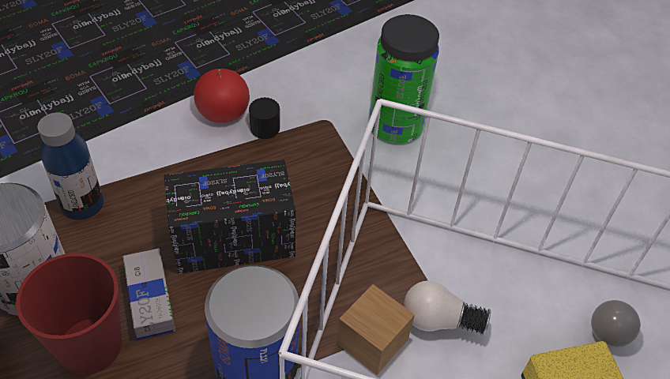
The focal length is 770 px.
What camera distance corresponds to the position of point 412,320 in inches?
26.70

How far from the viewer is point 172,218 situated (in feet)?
2.25

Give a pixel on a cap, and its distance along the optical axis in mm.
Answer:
(265,118), 829 mm

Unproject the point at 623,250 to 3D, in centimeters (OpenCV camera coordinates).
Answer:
(29.5, 6.2, 78.3)

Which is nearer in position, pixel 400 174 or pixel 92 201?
pixel 92 201

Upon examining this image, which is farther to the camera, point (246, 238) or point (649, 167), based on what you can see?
point (246, 238)

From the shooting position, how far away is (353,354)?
0.69m

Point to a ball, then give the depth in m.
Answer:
[615, 323], 0.684 m

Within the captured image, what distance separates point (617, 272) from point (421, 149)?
0.24 m

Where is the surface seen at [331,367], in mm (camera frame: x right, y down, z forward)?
(-2, 120, 518)

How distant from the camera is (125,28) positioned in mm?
1963

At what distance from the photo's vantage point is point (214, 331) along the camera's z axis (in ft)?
1.92

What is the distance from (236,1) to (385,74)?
136.2 cm

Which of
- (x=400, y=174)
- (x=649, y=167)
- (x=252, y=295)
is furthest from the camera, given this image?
(x=400, y=174)

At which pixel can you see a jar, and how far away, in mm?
(404,75), 772 mm

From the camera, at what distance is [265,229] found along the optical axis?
2.331ft

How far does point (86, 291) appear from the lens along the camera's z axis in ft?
2.21

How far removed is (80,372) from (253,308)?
18.4 cm

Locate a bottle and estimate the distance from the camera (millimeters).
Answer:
[69,167], 712 millimeters

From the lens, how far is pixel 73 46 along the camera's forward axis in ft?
6.27

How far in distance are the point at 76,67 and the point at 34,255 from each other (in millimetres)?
1324
